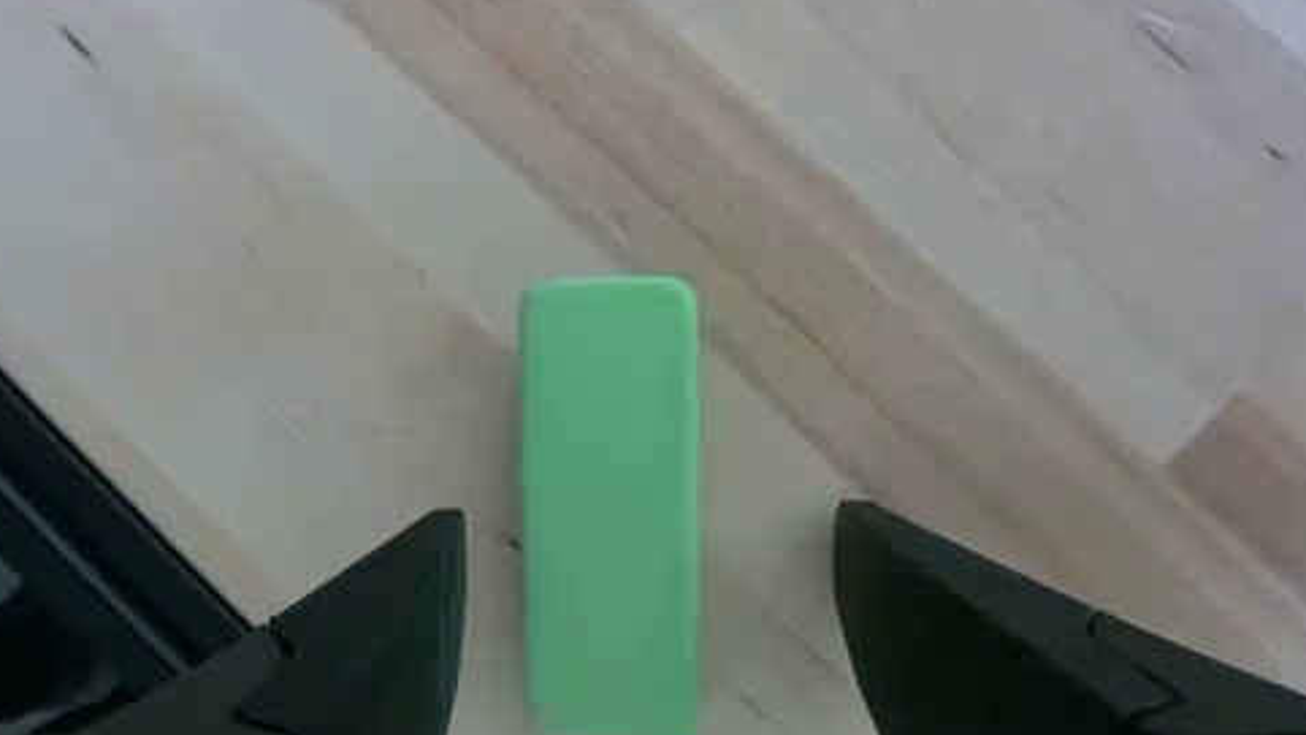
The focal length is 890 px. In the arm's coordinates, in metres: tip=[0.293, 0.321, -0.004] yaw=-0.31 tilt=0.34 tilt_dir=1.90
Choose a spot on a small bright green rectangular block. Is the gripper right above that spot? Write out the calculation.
Small bright green rectangular block: at (608, 326)
Where the gripper would land: (668, 555)
Offset right in the image: about -0.008 m
Offset up in the image: about 0.028 m
Image right, in the arm's axes = (cos(yaw), sin(yaw)) = (cos(-0.31), sin(-0.31)) = (0.952, -0.305)
Image up, in the arm's axes = (-sin(yaw), cos(yaw)) = (0.305, 0.952)
Move = offset right * image right + offset up * image up = -0.008 * (0.952, -0.305) + 0.028 * (0.305, 0.952) = (0.001, 0.029) m
Goal = tip + move = (0.293, 0.321) + (0.001, 0.029) = (0.294, 0.350) m
Length of the move = sqrt(0.001^2 + 0.029^2) = 0.029 m
Lined up (within 0.02 m)? 0.029 >= 0.02, so no
